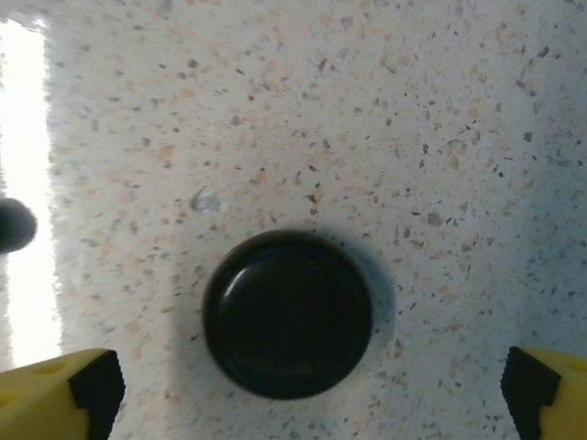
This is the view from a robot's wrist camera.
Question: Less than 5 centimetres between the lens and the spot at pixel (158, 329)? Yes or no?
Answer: no

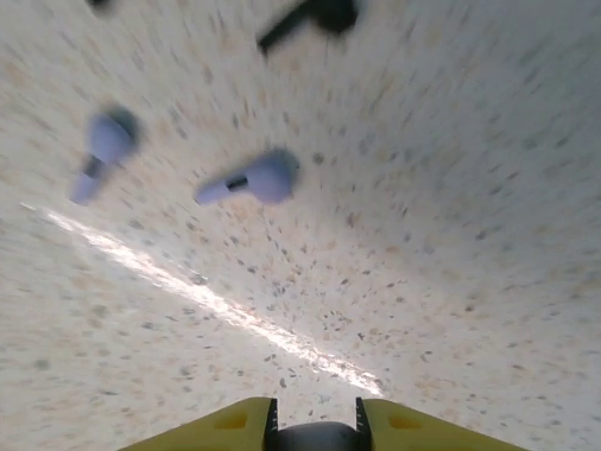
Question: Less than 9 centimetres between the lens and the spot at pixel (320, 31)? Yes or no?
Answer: no

